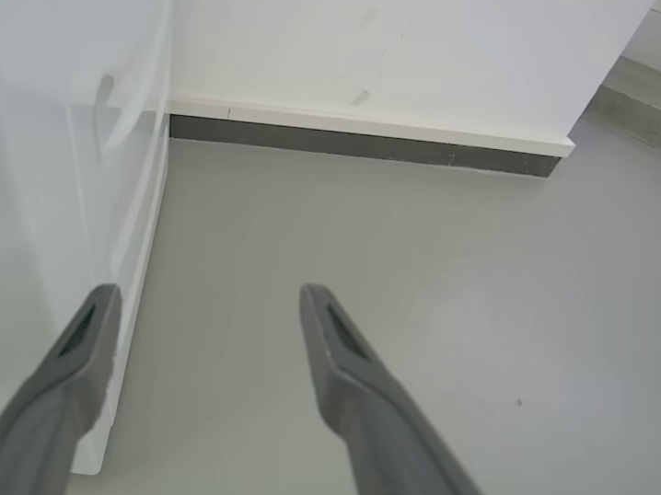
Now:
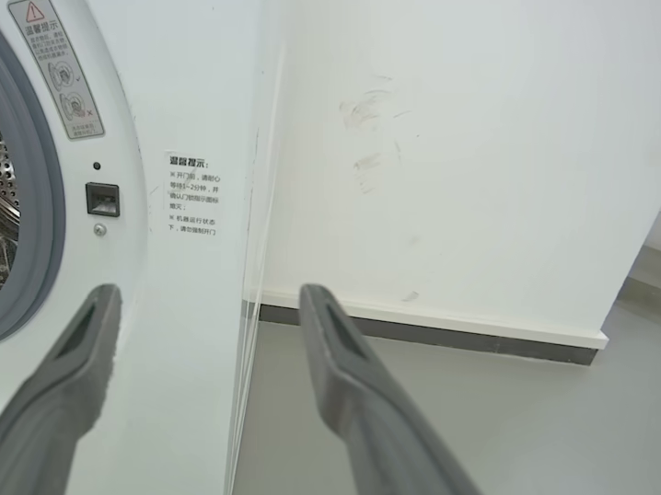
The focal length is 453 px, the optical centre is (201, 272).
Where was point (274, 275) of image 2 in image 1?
[190, 74]
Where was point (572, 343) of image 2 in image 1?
[534, 151]
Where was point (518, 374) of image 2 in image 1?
[472, 189]
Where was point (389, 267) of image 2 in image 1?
[336, 54]
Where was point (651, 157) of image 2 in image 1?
out of view
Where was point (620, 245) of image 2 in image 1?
[619, 20]
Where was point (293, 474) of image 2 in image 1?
[208, 313]
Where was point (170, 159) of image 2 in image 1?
out of view
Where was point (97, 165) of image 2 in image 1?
out of view
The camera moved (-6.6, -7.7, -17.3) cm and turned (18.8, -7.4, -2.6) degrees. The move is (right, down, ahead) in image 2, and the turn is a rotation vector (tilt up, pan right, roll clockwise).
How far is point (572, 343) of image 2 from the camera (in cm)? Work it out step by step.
Same point in image 1: (534, 151)
Lens distortion: too large to triangulate
Depth ≈ 85.4 cm
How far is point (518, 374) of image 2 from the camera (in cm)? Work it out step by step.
Same point in image 1: (472, 189)
Lens distortion: too large to triangulate
Depth ≈ 86.2 cm
